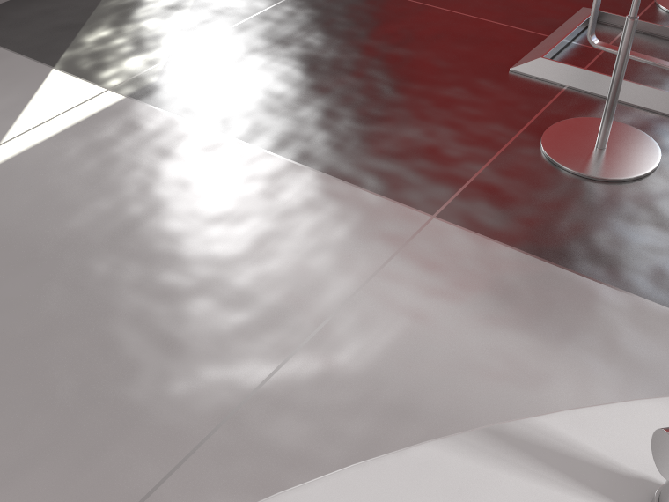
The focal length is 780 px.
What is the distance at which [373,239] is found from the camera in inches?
94.7

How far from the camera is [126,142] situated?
9.38 ft

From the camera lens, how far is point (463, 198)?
257 centimetres

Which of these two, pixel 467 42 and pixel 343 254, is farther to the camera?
pixel 467 42

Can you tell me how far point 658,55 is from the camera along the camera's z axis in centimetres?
339

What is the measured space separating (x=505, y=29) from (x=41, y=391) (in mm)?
2633

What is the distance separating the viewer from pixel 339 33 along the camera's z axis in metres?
3.58

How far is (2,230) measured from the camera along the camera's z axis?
246 centimetres

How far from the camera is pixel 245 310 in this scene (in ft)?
7.09

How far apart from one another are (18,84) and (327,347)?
196cm

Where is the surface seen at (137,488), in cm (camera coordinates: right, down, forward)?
(-44, 52, 172)

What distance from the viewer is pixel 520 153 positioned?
2.78 meters

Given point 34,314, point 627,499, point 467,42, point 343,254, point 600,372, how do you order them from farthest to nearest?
point 467,42
point 343,254
point 34,314
point 600,372
point 627,499

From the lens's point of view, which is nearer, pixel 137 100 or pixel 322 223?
pixel 322 223

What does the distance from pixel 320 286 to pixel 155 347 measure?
19.4 inches

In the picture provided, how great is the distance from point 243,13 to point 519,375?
97.6 inches

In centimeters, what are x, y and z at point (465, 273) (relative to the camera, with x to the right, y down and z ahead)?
(38, 7, 227)

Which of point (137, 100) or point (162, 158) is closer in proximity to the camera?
point (162, 158)

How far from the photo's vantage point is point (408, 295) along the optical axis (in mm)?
2204

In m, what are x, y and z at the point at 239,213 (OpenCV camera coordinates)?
(-0.30, -0.12, 2.51)

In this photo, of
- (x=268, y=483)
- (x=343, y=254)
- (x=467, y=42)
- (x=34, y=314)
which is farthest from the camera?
(x=467, y=42)

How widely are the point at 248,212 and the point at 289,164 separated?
307mm

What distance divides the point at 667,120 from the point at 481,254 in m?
1.15
